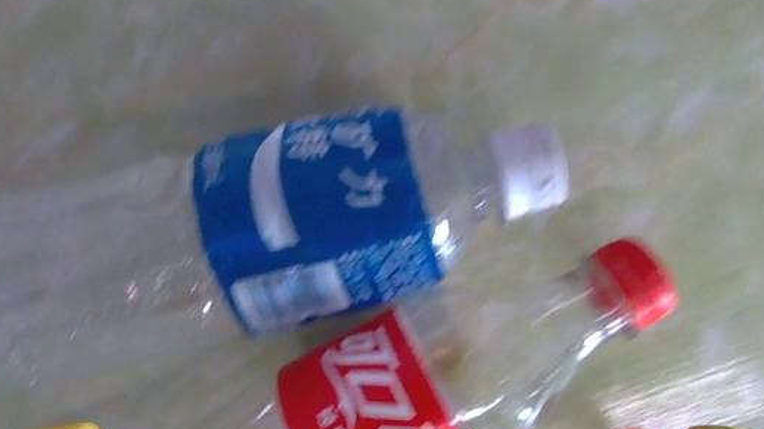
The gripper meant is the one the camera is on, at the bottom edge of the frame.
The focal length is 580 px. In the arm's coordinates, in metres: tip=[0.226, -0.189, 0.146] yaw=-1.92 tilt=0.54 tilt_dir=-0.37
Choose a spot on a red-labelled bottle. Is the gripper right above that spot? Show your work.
Red-labelled bottle: pixel (376, 422)
Spot straight below the gripper: (388, 342)
Error right in the picture ~ -0.003 m
Error up in the picture ~ -0.022 m
Picture right, in the arm's axes = (cos(yaw), sin(yaw)) = (cos(-1.92), sin(-1.92)) = (-0.342, -0.940)
Picture up, in the arm's axes = (-sin(yaw), cos(yaw)) = (0.940, -0.342)
Move = error right * picture right + error up * picture up = -0.003 * (-0.342, -0.940) + (-0.022) * (0.940, -0.342) = (-0.020, 0.010) m
New position = tip + move = (0.226, -0.189) + (-0.020, 0.010) = (0.206, -0.179) m
Length of the move = sqrt((-0.020)**2 + 0.010**2) = 0.022 m
Lined up (within 0.02 m)? 0.022 >= 0.02, so no
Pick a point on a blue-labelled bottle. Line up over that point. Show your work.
Blue-labelled bottle: pixel (317, 215)
Spot straight below the gripper: (388, 342)
Error right in the picture ~ -0.020 m
Error up in the picture ~ 0.037 m
Picture right, in the arm's axes = (cos(yaw), sin(yaw)) = (cos(-1.92), sin(-1.92)) = (-0.342, -0.940)
Picture up, in the arm's axes = (-sin(yaw), cos(yaw)) = (0.940, -0.342)
Move = error right * picture right + error up * picture up = -0.020 * (-0.342, -0.940) + 0.037 * (0.940, -0.342) = (0.042, 0.006) m
New position = tip + move = (0.226, -0.189) + (0.042, 0.006) = (0.268, -0.183) m
Length of the move = sqrt(0.042**2 + 0.006**2) = 0.042 m
Lined up to begin with (within 0.02 m)? 0.042 >= 0.02, so no
